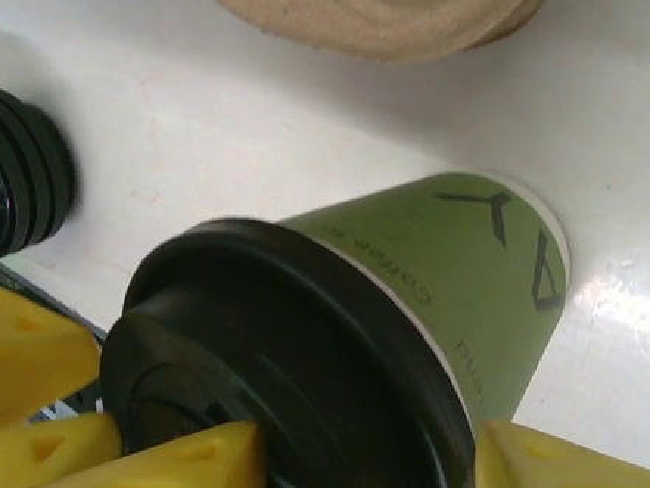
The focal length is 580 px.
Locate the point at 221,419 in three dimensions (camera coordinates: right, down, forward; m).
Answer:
(-0.017, 0.029, 0.098)

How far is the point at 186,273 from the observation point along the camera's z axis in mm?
114

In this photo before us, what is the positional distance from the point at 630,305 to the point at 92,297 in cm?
30.4

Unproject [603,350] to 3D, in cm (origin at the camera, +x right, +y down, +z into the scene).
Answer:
(9.0, 3.4, 18.2)

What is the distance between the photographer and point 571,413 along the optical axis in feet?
0.643

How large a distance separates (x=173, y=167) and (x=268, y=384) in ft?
0.685

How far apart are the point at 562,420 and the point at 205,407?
5.81 inches

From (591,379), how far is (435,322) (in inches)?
4.38

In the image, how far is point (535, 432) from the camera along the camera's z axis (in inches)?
3.29

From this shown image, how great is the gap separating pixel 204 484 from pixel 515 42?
0.492ft

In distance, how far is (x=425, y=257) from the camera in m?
0.119

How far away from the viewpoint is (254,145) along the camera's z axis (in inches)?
9.61

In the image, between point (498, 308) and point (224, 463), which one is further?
point (498, 308)

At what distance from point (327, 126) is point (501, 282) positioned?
10.9 centimetres

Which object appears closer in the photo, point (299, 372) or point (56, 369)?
point (299, 372)

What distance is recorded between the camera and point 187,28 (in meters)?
0.245

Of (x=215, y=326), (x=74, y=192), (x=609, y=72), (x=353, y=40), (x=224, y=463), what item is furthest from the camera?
(x=74, y=192)

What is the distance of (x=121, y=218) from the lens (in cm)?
31.9

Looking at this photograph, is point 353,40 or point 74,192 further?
point 74,192

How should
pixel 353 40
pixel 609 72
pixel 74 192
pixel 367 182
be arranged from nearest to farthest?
pixel 353 40
pixel 609 72
pixel 367 182
pixel 74 192

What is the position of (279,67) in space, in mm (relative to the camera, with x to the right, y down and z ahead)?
(-17, -68, 223)

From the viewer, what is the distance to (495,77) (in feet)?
0.574

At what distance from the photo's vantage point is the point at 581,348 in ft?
0.611
